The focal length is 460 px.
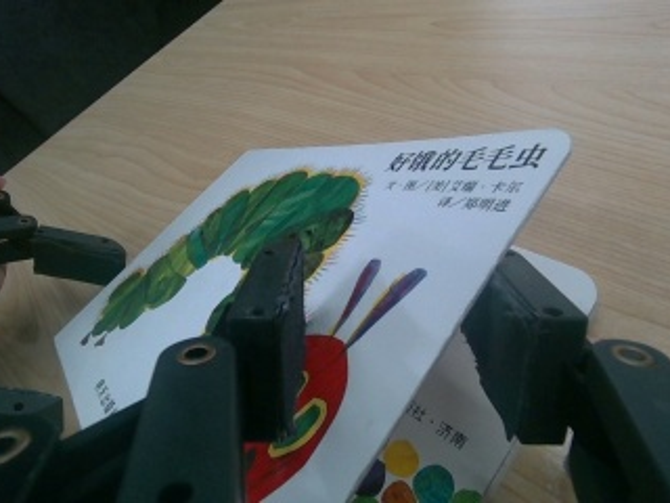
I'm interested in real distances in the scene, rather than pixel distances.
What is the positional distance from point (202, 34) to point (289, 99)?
232 millimetres

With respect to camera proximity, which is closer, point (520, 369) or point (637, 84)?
point (520, 369)

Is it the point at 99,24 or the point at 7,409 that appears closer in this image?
the point at 7,409

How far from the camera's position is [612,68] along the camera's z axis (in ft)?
0.649

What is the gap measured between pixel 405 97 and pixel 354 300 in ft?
0.589

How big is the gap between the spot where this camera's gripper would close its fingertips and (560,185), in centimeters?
9.8

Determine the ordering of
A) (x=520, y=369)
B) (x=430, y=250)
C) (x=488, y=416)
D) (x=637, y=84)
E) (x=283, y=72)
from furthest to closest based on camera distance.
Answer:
(x=283, y=72), (x=637, y=84), (x=488, y=416), (x=430, y=250), (x=520, y=369)

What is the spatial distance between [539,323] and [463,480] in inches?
2.78

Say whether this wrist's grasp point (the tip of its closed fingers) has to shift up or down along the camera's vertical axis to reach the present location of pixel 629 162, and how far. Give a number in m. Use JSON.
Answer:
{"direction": "up", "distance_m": 0.041}

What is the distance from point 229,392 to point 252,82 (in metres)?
0.316

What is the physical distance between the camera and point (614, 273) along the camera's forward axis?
0.454ft

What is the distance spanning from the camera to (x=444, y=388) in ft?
0.446

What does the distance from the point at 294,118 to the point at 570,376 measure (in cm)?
24.0

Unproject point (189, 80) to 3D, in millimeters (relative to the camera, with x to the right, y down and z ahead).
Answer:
(-125, -146, 392)

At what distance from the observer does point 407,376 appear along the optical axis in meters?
0.076

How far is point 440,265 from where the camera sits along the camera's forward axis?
90 millimetres

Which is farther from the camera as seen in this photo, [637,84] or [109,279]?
[109,279]

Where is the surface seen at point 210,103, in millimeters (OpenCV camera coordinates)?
(-93, -111, 343)

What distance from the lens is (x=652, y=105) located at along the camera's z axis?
0.575 ft

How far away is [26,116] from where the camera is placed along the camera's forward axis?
990 mm

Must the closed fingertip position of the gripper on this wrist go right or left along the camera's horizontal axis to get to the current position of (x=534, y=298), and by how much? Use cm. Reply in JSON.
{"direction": "right", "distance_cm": 2.1}

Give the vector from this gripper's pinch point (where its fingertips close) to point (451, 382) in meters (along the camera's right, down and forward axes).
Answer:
(0.024, 0.031, 0.025)

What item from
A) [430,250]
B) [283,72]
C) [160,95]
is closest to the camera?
[430,250]

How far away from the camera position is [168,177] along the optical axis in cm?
29.5

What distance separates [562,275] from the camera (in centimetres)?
13.3

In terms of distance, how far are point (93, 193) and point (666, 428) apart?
34.7 cm

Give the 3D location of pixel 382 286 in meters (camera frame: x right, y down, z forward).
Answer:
(0.010, 0.007, 0.096)
